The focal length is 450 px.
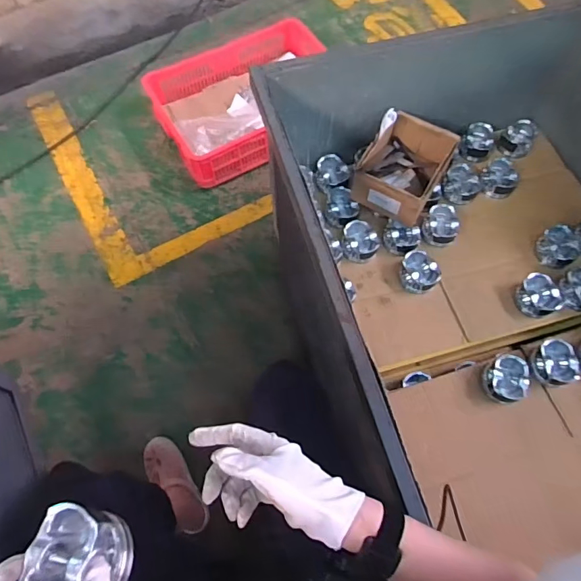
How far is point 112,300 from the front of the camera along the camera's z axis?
4.277 feet

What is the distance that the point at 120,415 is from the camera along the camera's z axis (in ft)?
3.847

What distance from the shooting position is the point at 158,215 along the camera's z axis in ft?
4.734

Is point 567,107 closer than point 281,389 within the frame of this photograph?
No

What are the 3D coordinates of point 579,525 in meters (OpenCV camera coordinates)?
(0.479, 0.389, 0.743)

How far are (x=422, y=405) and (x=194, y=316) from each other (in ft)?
2.372

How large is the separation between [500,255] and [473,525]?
0.520 metres

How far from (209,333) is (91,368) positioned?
1.067 ft

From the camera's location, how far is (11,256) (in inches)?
52.96

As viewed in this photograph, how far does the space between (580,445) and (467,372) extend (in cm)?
22.1

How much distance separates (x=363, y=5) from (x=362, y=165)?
48.89 inches

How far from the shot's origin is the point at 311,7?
5.809 feet

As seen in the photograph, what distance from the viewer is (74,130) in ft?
5.158

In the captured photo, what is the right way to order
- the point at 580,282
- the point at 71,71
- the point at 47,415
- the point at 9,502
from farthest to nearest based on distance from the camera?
the point at 71,71 → the point at 47,415 → the point at 580,282 → the point at 9,502

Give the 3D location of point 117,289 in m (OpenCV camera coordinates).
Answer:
(-0.510, -0.003, 1.321)

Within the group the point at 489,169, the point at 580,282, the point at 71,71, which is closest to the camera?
the point at 580,282

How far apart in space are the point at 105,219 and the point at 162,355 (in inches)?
20.41

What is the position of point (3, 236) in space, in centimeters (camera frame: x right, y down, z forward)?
(-88.4, -16.7, 138.1)

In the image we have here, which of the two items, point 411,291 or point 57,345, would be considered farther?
point 57,345

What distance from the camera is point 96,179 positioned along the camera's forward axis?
1.487 metres

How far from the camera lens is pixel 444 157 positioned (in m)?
0.912

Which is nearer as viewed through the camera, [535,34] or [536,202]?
[535,34]

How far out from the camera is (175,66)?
1.551 meters
